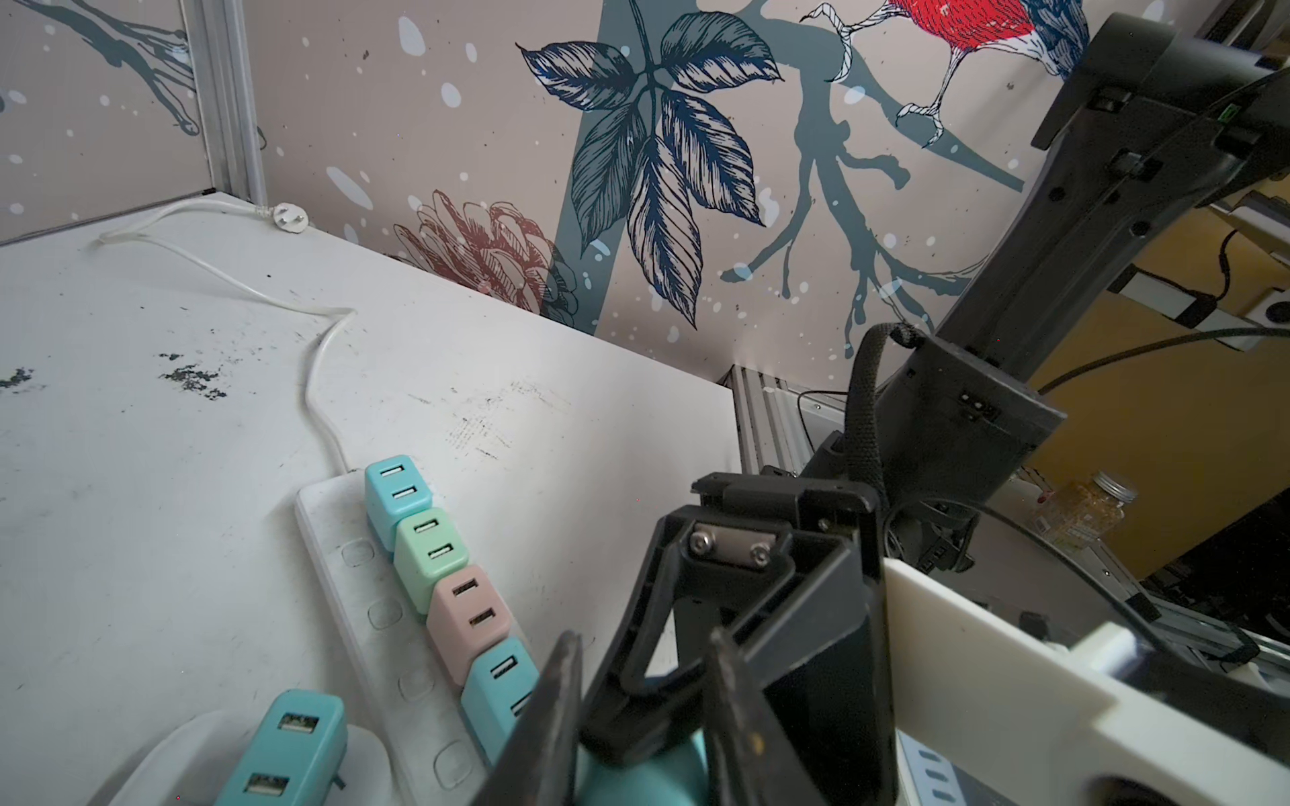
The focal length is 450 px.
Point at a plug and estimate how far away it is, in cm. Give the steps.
Pixel: (467, 614)
Edge pixels: (438, 581), (484, 650)
Span in the image = sqrt((484 - 438)**2 + (650 - 581)**2) = 83 px
Real span ~ 4.0 cm
Depth = focal length * real span / span in the image = 450 * 4.0 / 83 = 21.7 cm
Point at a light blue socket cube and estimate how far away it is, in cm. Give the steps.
Pixel: (396, 494)
Edge pixels: (368, 518), (427, 487)
Span in the image = sqrt((427 - 368)**2 + (518 - 487)**2) = 67 px
Real span ~ 3.9 cm
Depth = focal length * real span / span in the image = 450 * 3.9 / 67 = 26.2 cm
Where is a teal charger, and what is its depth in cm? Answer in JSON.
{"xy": [504, 673], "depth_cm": 21.3}
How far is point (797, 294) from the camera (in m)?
0.623
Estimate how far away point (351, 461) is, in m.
0.353
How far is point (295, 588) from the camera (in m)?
0.276
